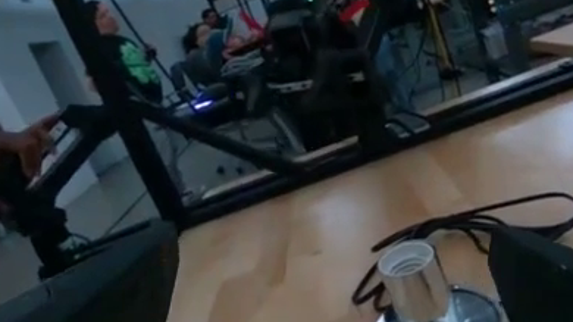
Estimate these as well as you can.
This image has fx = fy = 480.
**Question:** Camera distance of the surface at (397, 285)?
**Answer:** 30.4 cm

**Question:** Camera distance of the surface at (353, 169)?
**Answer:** 72.0 cm

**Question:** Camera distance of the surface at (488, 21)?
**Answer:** 207.6 cm

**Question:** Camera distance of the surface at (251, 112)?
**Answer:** 59.5 cm

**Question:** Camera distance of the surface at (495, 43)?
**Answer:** 202.0 cm

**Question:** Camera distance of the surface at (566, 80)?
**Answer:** 65.8 cm

